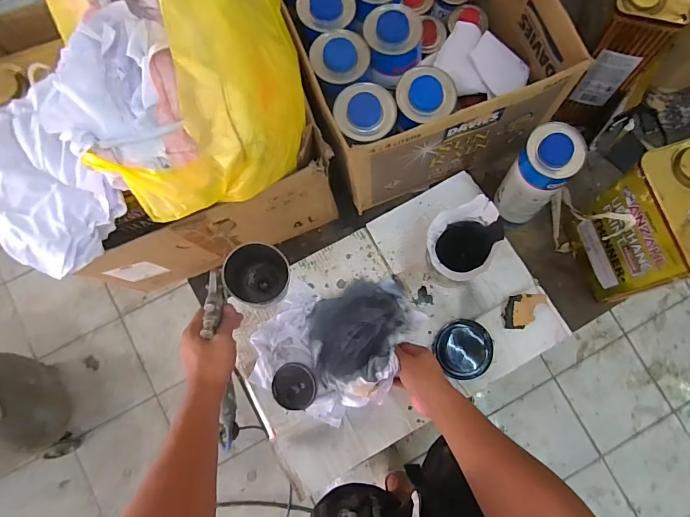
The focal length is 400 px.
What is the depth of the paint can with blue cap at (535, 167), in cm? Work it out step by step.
Opposite edges: (577, 130), (498, 213)
Physical span ≈ 18.7 cm
Span in pixels = √((577 - 498)² + (213 - 130)²) = 115 px
Depth = focal length × physical span / span in pixels = 400 × 18.7 / 115 = 65.0 cm
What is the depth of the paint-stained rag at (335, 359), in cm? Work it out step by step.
Opposite edges: (251, 336), (414, 335)
Physical span ≈ 26.5 cm
Span in pixels = √((414 - 251)² + (336 - 335)²) = 163 px
Depth = focal length × physical span / span in pixels = 400 × 26.5 / 163 = 65.0 cm
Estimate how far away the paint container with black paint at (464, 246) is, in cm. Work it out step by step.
Opposite edges: (464, 203), (464, 283)
Physical span ≈ 13.0 cm
Span in pixels = 283 - 203 = 80 px
Depth = focal length × physical span / span in pixels = 400 × 13.0 / 80 = 65.0 cm
